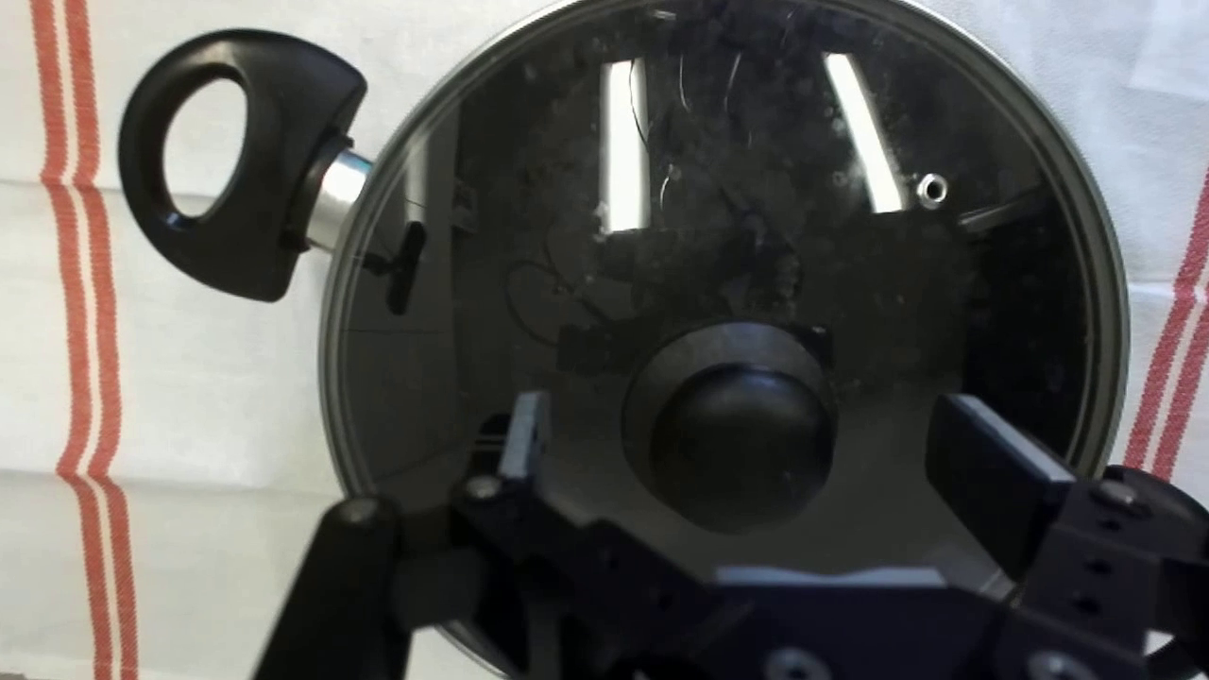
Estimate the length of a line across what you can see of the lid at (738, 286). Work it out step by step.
True span ≈ 24.0 cm
Opposite edges: (335, 269), (1122, 303)
Span in the image = sqrt((1122 - 335)^2 + (303 - 269)^2) = 788 px
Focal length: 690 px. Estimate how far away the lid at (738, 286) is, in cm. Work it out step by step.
Depth = focal length * true span / span in the image = 690 * 24.0 / 788 = 21.0 cm
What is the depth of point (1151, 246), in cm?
31.2
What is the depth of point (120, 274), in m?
0.323
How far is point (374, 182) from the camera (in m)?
0.205
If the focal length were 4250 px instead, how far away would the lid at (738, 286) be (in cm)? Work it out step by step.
Depth = focal length * true span / span in the image = 4250 * 24.0 / 788 = 129.4 cm
